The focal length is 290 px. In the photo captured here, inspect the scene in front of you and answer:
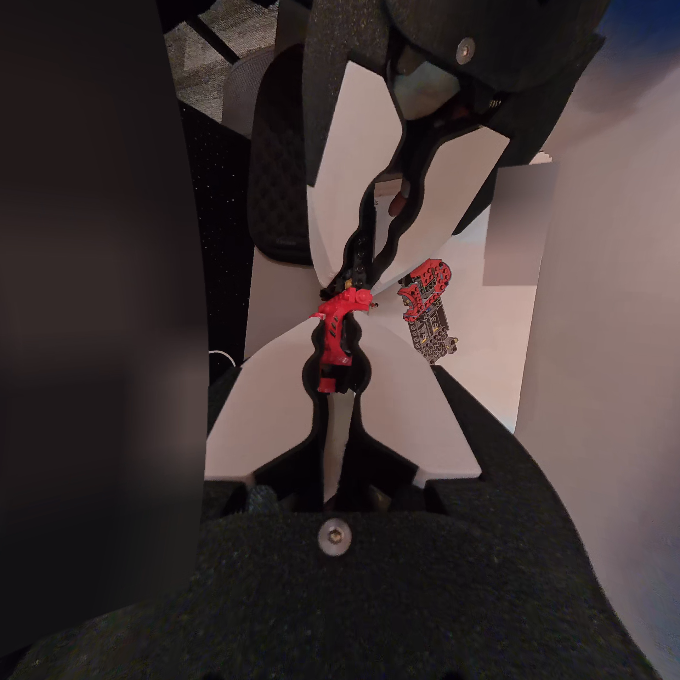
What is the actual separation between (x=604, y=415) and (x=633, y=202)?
0.432 feet

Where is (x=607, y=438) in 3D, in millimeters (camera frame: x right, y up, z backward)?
(175, -64, -186)

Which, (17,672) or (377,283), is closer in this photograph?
(17,672)

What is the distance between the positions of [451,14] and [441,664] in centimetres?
14.7

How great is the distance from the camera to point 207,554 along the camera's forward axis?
47mm

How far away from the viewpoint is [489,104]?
102 mm

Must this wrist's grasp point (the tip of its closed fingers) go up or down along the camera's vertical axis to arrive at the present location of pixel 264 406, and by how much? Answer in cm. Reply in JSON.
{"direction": "down", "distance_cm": 2.8}

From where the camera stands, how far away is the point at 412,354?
100mm

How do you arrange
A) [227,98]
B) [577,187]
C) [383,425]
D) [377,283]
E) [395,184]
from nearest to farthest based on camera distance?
[383,425] < [377,283] < [577,187] < [395,184] < [227,98]

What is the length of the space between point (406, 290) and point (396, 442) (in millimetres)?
185

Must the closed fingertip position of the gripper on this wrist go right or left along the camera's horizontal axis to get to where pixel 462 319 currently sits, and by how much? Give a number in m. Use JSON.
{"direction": "right", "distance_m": 0.095}

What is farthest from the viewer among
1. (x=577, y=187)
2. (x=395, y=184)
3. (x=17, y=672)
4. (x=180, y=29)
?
(x=180, y=29)

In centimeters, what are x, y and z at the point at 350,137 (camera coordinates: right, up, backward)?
(0.4, 7.5, -10.6)

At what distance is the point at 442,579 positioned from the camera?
45 millimetres

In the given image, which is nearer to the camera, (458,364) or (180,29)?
(458,364)

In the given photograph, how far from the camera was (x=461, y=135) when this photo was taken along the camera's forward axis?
4.28 inches

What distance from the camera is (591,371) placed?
187mm

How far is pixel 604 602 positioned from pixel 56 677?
8.1cm

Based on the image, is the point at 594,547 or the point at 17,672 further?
the point at 594,547

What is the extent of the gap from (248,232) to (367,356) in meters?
0.264

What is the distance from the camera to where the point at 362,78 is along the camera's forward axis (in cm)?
9.5

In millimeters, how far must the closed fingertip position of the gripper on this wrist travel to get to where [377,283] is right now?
31

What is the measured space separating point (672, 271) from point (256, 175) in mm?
320

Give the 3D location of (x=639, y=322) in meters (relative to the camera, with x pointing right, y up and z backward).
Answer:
(0.182, 0.011, -0.173)

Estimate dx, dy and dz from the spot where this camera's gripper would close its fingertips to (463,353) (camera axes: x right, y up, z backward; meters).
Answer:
(0.097, -0.020, -0.078)

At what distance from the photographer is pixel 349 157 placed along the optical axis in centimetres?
11.1

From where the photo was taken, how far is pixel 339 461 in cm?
29.1
